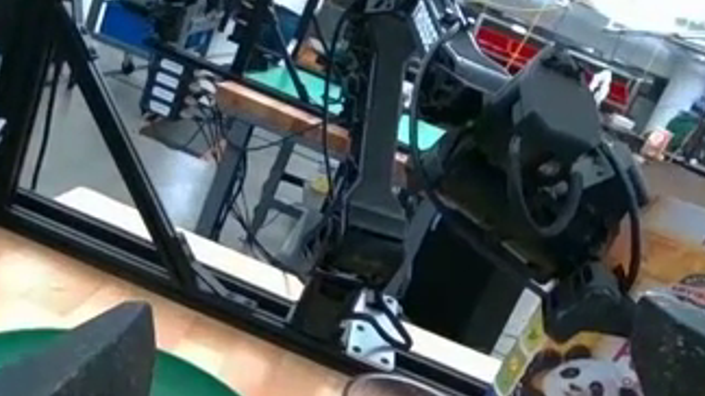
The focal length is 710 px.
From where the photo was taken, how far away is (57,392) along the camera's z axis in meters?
0.073

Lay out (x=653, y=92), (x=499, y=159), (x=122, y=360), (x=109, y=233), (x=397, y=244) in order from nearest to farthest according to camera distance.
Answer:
(x=122, y=360)
(x=499, y=159)
(x=397, y=244)
(x=109, y=233)
(x=653, y=92)

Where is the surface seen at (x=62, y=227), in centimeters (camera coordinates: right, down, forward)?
(-32.8, 3.3, 77.1)

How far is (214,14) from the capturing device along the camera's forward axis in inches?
124.42

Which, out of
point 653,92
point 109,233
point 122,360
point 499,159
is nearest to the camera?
point 122,360

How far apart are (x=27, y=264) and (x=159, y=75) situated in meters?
2.282

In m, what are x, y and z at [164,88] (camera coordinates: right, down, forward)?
(-0.779, -0.451, 2.868)

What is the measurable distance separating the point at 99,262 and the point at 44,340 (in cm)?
24.5

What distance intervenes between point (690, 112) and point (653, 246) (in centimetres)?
513.8

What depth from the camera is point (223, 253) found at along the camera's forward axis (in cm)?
90.2

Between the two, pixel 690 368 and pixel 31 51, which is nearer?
pixel 690 368

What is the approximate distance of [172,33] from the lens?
2930mm

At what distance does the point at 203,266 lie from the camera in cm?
81.2

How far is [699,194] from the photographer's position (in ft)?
1.805

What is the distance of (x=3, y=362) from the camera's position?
1.556 ft

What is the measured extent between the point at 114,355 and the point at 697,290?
56.3cm

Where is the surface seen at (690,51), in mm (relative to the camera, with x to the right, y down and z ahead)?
(2413, -1047, 5172)

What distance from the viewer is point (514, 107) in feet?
1.588

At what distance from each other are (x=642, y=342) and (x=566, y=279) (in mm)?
430

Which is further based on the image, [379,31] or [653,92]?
[653,92]

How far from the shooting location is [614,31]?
17.147 feet

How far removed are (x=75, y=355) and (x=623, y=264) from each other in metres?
0.524
